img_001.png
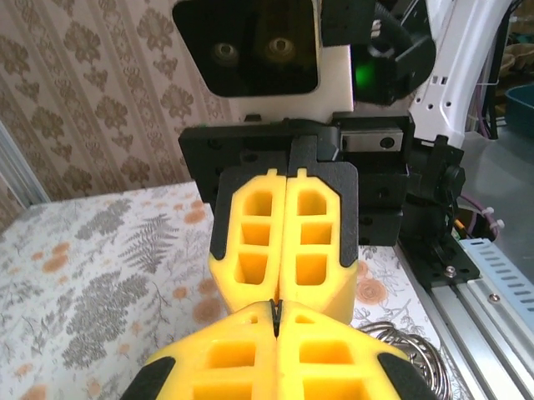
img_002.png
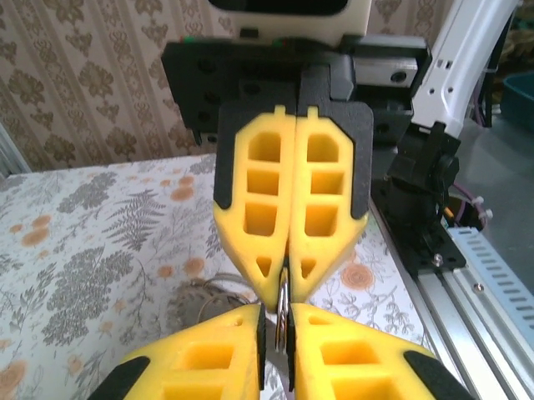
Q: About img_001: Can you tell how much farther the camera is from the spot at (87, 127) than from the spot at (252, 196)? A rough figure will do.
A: Around 57 cm deeper.
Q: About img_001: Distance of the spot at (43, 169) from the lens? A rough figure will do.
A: Approximately 74 cm.
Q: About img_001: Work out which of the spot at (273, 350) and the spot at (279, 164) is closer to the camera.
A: The spot at (273, 350) is closer to the camera.
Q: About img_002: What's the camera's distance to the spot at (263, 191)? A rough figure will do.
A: It's 11 cm away.
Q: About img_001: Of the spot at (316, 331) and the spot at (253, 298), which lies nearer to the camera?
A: The spot at (316, 331).
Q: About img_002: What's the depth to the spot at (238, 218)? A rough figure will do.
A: About 10 cm.
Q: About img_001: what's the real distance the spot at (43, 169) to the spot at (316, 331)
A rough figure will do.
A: ~86 cm
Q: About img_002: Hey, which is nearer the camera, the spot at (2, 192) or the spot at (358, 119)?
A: Going with the spot at (358, 119).
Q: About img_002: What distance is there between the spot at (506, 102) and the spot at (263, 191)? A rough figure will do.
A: 76 cm
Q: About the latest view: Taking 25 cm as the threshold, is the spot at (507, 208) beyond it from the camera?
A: Yes.
